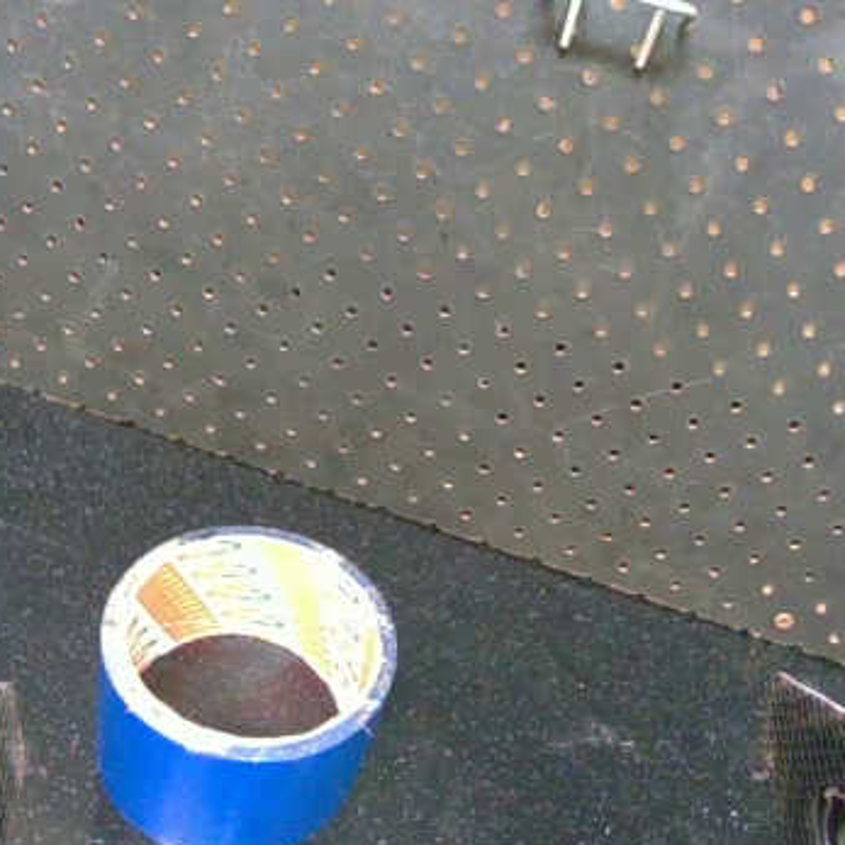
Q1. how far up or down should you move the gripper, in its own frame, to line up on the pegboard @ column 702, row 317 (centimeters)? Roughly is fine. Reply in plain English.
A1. Move the gripper 3 centimetres down.

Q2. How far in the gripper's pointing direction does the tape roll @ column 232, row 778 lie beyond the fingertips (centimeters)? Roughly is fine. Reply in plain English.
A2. Approx. 7 centimetres.

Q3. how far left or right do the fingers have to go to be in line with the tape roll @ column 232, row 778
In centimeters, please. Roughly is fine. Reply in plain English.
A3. Looks like 4 centimetres left.

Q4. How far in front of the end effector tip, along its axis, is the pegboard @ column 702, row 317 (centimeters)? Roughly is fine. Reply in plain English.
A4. Estimated 23 centimetres.

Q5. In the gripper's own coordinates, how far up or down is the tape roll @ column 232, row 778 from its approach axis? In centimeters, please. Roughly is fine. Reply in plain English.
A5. It's 10 centimetres down in the gripper's frame.

